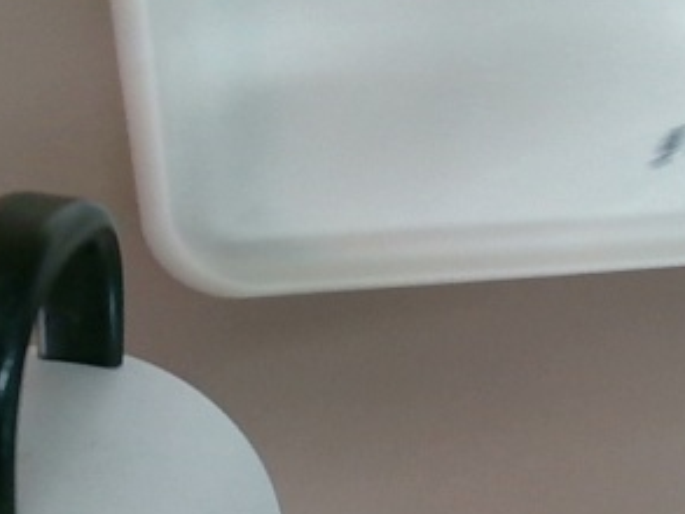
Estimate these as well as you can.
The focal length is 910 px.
What is the true 3D distance from the tray @ <492, 227> to pixel <227, 71> (cm)? -> 11.7 cm
From the camera, how far is the tray @ <492, 227> (cm)? -> 35.5 cm
How much distance lies between pixel <630, 64> and pixel <227, 400>, point to point (cm)? -> 20.2 cm
Check which of pixel <251, 337> and pixel <227, 71> is farther from the camera. -> Pixel <251, 337>
Distance from pixel <468, 150> to pixel <251, 337> (cm)? -> 11.2 cm
Pixel <90, 295> vs pixel <227, 400>: is the first one farther from the camera? -> Nope
